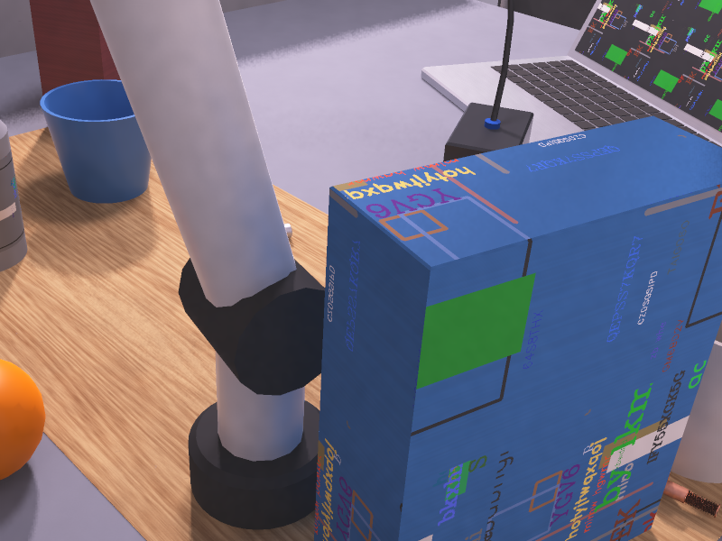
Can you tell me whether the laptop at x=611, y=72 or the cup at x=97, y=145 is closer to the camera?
The cup, I think.
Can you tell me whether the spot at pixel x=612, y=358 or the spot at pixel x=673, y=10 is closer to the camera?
The spot at pixel x=612, y=358, I think.
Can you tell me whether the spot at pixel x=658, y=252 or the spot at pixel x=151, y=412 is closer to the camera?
The spot at pixel x=658, y=252, I think.
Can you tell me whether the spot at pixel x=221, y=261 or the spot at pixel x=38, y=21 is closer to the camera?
The spot at pixel x=221, y=261, I think.
